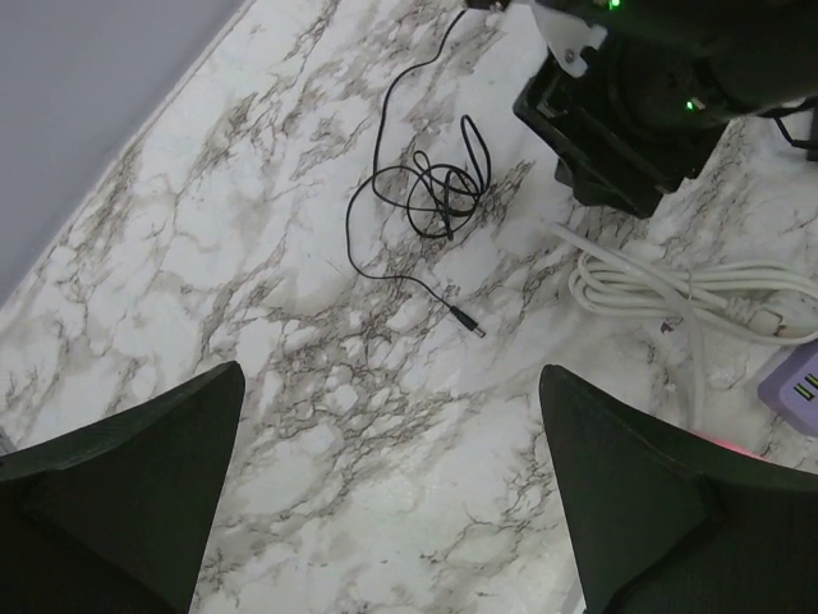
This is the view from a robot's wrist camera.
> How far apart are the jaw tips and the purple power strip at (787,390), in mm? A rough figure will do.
323
